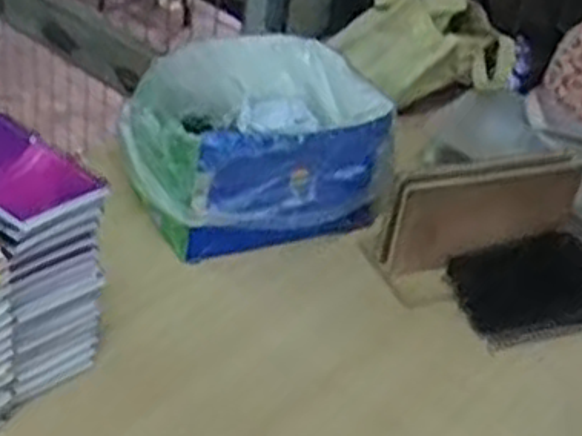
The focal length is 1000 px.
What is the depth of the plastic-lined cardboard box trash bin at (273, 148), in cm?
99.0
